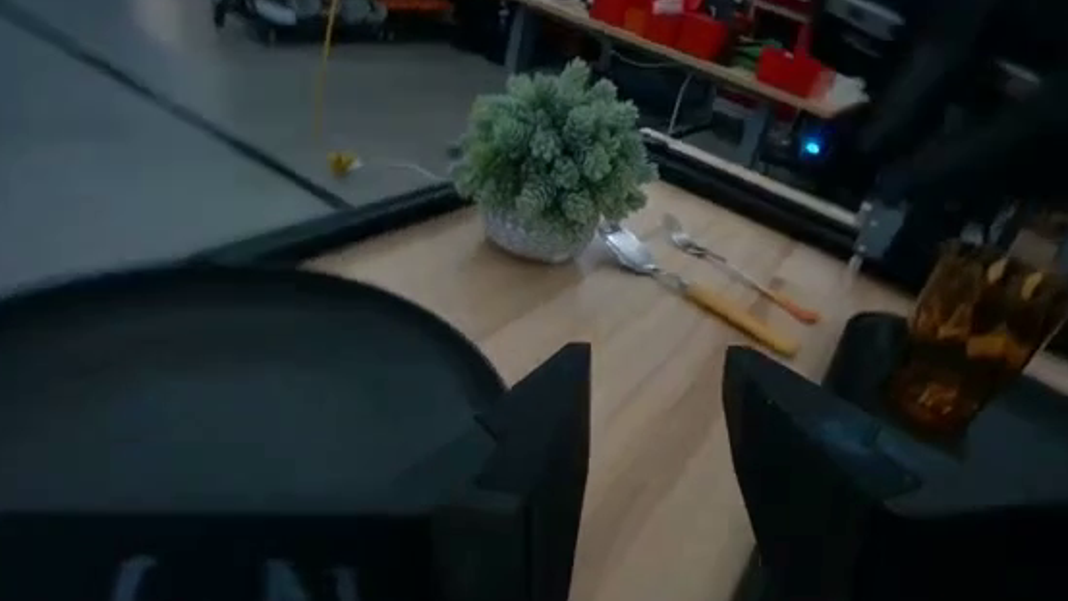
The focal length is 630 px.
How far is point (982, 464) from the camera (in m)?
0.409
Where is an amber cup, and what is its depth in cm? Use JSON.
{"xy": [993, 310], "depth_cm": 39.3}
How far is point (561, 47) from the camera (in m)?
3.727
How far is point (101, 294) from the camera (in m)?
0.296
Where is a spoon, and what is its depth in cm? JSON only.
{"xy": [632, 254], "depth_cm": 52.6}
